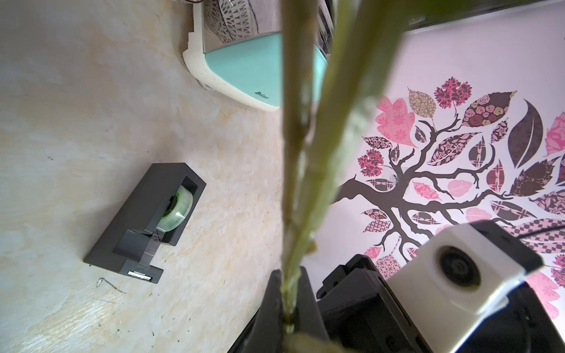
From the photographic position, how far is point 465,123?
0.565 meters

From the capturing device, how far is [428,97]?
598mm

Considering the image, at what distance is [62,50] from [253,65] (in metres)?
0.191

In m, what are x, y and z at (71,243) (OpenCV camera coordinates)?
(-0.195, 0.064, 0.181)

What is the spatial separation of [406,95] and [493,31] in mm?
245

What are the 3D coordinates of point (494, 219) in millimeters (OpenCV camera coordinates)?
(582, 128, 545)

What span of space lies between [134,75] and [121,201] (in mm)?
138

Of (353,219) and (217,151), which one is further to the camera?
(353,219)

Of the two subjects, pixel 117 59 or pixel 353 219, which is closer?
pixel 117 59

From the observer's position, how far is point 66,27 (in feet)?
0.583

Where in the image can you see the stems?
(298, 122)

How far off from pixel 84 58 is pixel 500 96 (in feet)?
2.820

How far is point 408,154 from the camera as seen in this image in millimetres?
622

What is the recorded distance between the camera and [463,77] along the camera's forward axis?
1.855 ft

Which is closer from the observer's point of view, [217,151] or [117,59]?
[117,59]

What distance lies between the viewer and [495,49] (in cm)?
53.7

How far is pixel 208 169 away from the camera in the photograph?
1.120 feet

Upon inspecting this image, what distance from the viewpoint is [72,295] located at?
0.182m
